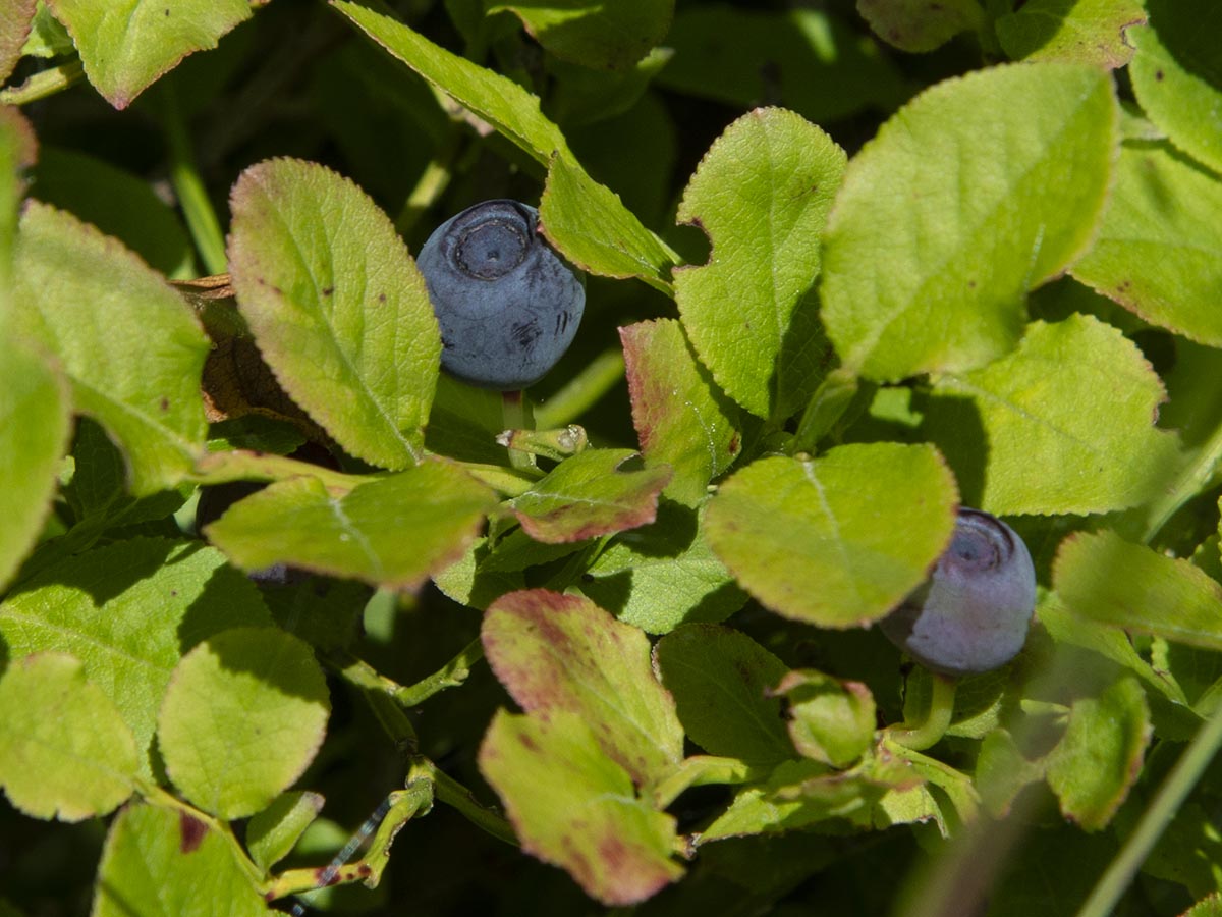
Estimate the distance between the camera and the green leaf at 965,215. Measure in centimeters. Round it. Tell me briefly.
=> 8 cm or so.
